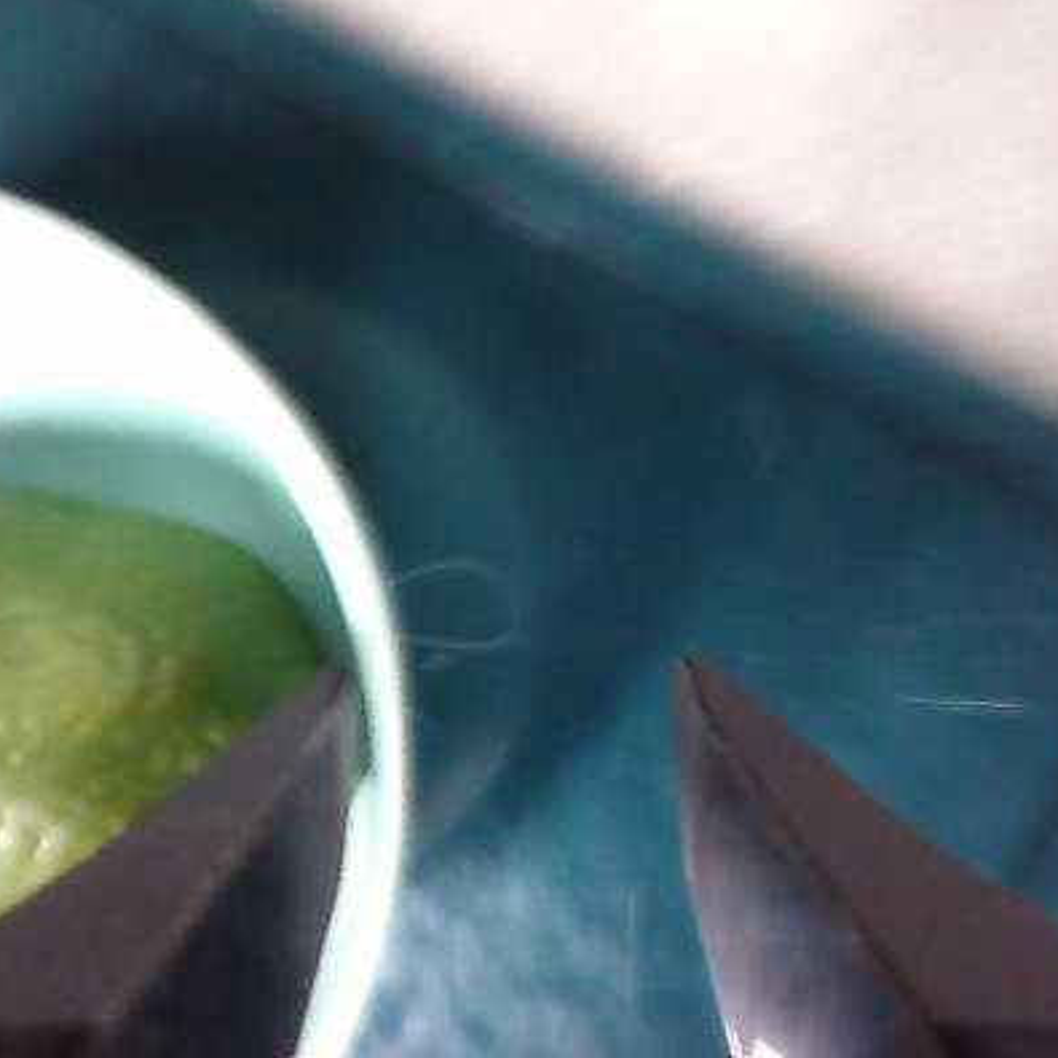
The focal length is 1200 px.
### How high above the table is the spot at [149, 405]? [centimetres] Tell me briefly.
Measured up from the table, the spot at [149, 405] is at 2.6 centimetres.

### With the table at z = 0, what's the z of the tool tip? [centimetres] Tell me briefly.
To bring its tips level with the table, the hand must descend 5.5 centimetres.

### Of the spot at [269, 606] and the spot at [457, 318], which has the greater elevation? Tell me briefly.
The one that's higher is the spot at [269, 606].

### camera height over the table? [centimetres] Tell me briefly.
The camera is 17.6 centimetres above the table.

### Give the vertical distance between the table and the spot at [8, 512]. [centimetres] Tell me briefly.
Measured up from the table, the spot at [8, 512] is at 4.0 centimetres.

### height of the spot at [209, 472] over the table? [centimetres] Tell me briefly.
Measured up from the table, the spot at [209, 472] is at 2.6 centimetres.

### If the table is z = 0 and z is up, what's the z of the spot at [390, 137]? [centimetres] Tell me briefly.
Relative to the table, the height of the spot at [390, 137] is 0.0 centimetres.

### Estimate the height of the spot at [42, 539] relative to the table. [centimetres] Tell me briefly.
Measured up from the table, the spot at [42, 539] is at 4.2 centimetres.

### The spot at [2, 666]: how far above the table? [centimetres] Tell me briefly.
Relative to the table, the height of the spot at [2, 666] is 5.3 centimetres.

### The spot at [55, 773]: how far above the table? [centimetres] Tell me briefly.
Measured up from the table, the spot at [55, 773] is at 5.5 centimetres.

